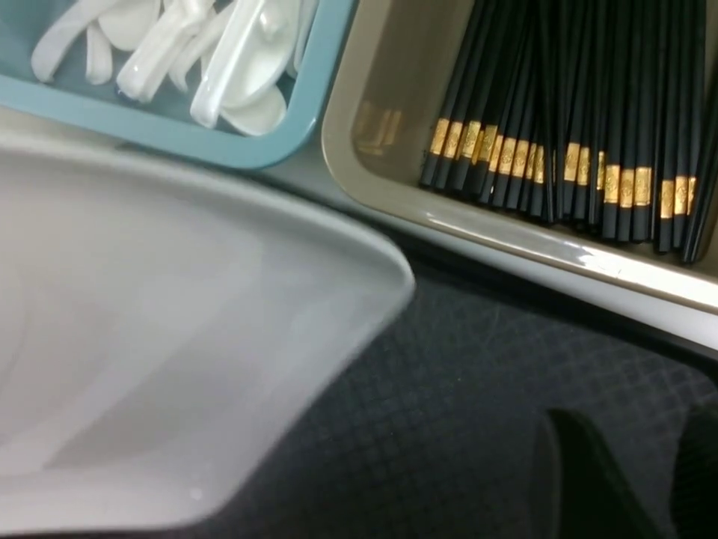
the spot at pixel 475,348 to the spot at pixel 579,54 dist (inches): 6.6
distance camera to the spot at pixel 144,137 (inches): 12.5
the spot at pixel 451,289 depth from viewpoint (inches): 14.5
